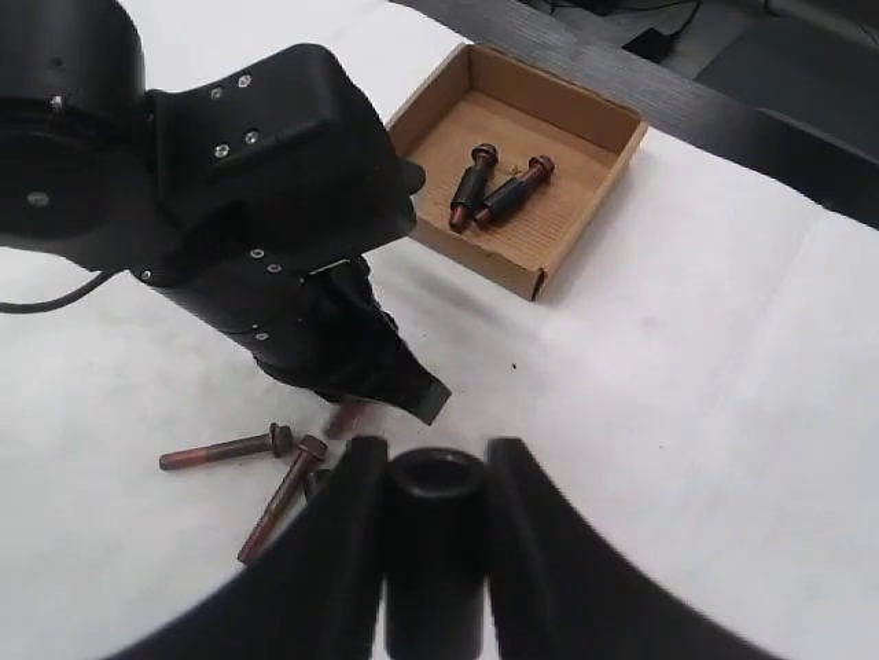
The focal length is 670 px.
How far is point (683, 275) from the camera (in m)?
0.463
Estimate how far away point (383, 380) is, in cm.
31.5
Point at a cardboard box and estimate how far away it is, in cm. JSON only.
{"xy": [484, 96], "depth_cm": 54.2}
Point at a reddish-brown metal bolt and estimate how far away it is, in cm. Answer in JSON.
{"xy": [309, 450], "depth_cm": 38.6}
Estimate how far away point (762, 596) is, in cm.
36.3
